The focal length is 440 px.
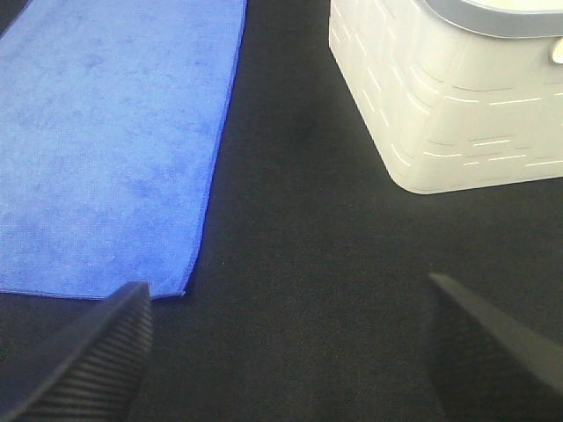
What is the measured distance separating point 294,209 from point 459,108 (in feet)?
0.56

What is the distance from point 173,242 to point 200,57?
10.60 inches

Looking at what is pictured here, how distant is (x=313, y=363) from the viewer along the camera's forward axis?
333mm

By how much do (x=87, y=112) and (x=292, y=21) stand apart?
0.989ft

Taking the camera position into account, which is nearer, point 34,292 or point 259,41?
point 34,292

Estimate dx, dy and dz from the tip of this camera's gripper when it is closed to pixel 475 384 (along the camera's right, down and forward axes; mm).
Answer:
(40, 8, -28)

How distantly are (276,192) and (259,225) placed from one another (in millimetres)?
42

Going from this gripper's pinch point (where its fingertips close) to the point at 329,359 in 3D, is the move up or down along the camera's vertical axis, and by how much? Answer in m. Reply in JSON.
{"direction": "down", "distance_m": 0.093}

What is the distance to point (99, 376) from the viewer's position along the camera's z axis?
0.09 metres

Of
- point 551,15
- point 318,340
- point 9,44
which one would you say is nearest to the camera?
point 551,15

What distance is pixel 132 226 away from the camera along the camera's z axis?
403mm

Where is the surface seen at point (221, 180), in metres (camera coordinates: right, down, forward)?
(-0.060, -0.015, 0.439)

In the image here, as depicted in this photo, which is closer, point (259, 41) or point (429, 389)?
point (429, 389)

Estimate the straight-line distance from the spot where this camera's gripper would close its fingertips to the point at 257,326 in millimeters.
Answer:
241

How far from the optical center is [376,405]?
1.037 ft

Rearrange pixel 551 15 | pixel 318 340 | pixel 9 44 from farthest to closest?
pixel 9 44 → pixel 318 340 → pixel 551 15

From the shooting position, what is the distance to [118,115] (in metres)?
0.49

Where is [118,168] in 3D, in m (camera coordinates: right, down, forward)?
(-0.163, -0.028, 0.442)

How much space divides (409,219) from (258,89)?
23.8cm

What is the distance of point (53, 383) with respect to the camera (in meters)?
0.07

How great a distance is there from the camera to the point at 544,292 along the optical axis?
36.9 centimetres

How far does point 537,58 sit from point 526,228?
0.596ft

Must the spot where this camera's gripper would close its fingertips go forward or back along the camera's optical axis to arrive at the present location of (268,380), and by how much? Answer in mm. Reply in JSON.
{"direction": "forward", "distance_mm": 205}

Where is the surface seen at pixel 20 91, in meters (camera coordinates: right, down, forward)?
(-0.295, -0.118, 0.502)

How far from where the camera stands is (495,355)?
0.08 m

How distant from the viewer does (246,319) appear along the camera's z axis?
353 millimetres

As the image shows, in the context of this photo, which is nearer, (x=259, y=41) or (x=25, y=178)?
(x=25, y=178)
